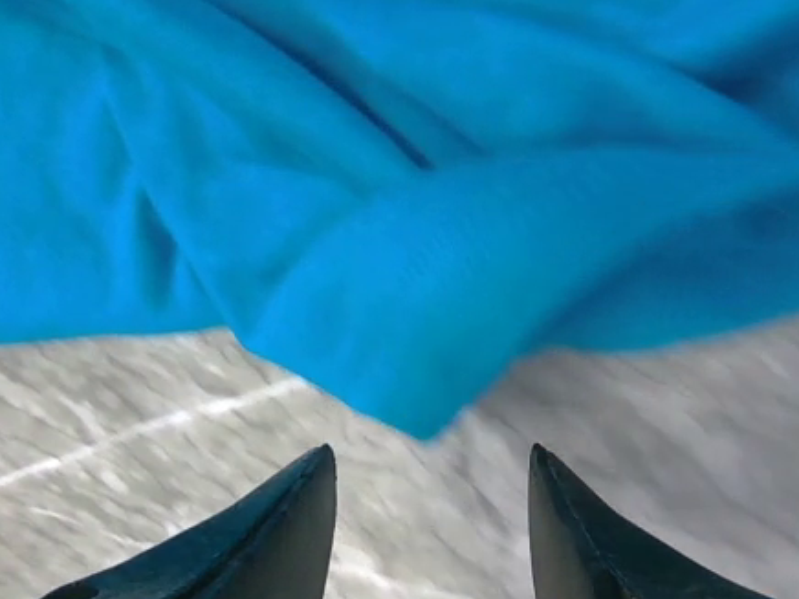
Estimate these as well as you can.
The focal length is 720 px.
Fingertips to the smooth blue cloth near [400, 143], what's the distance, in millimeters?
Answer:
66
